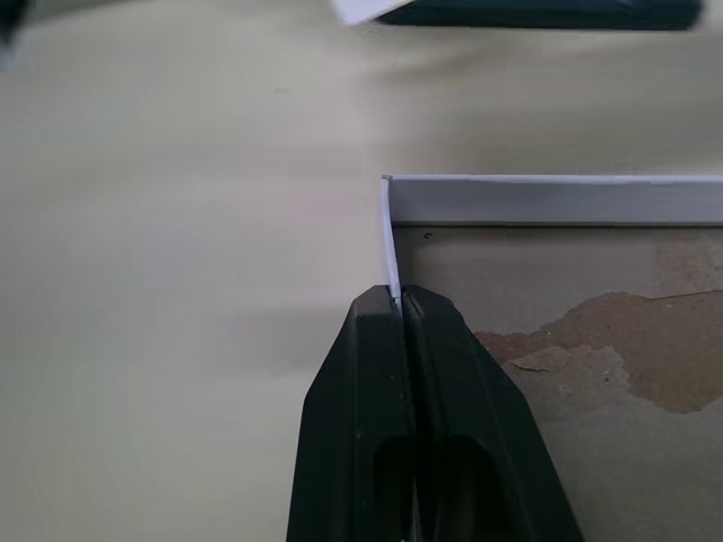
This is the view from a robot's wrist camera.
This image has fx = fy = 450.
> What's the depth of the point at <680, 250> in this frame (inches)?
5 in.
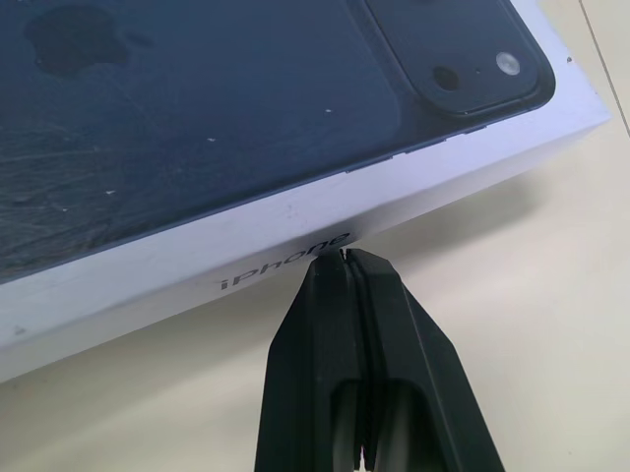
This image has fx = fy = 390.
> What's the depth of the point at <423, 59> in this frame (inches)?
4 in.
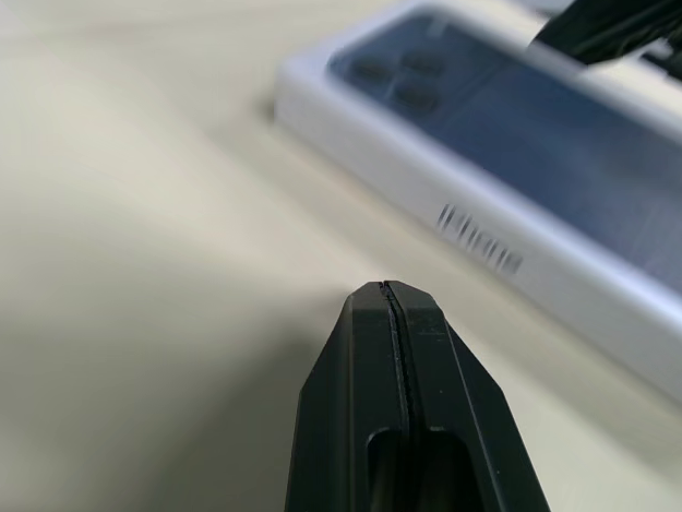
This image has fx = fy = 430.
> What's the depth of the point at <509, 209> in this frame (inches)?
4 in.
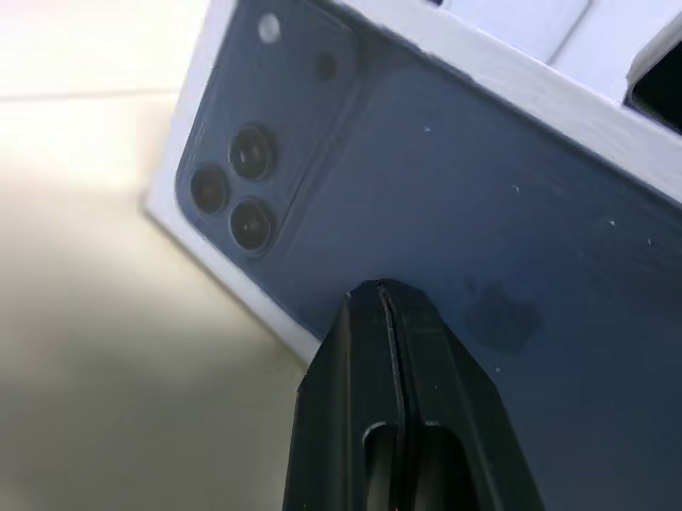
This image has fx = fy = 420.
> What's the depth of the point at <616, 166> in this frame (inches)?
3 in.
